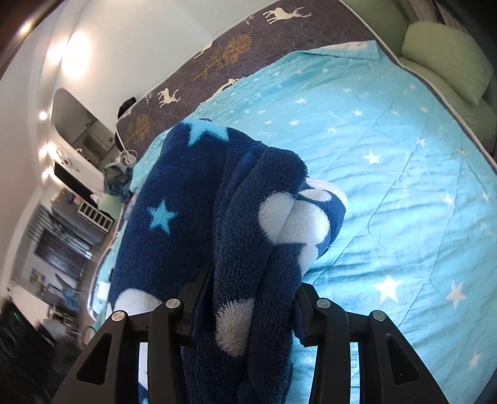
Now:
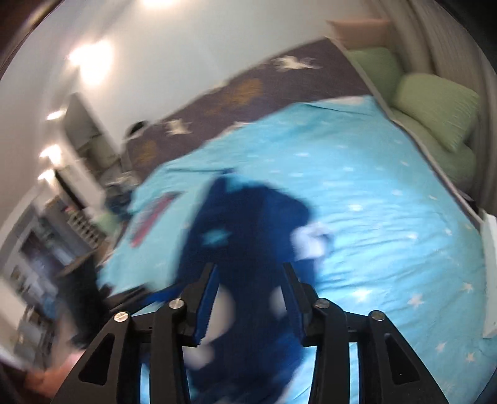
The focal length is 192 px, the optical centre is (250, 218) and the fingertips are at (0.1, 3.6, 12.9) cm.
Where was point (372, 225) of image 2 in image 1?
[396, 183]
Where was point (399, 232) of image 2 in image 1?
[430, 193]
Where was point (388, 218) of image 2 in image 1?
[415, 174]
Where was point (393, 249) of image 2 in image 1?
[427, 217]
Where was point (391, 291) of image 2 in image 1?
[429, 279]
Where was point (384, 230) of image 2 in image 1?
[412, 189]
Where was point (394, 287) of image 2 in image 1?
[433, 274]
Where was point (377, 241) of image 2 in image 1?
[404, 205]
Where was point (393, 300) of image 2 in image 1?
[430, 294]
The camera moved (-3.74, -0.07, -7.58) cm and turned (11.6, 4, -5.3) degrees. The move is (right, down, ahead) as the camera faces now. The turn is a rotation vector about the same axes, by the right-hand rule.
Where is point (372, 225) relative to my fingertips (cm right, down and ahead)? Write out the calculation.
Same point in image 1: (396, 183)
Lens distortion: too large to triangulate
Depth by eye ≈ 25.9 cm
Right of the camera ≈ 19.5 cm
Down from the camera ≈ 1.2 cm
Offset = (right, down, depth) - fingertips = (19.5, 1.2, 25.9) - (0.1, 3.6, 12.9) = (19.4, -2.4, 13.0) cm
Would closing now pinch that exact spot? no
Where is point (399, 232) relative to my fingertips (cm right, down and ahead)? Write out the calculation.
Same point in image 1: (430, 193)
Lens distortion: too large to triangulate
Depth by eye ≈ 23.3 cm
Right of the camera ≈ 23.5 cm
Down from the camera ≈ 2.2 cm
Offset = (right, down, depth) - fingertips = (23.5, 2.2, 23.3) - (0.1, 3.6, 12.9) = (23.4, -1.4, 10.4) cm
Would closing now pinch that exact spot? no
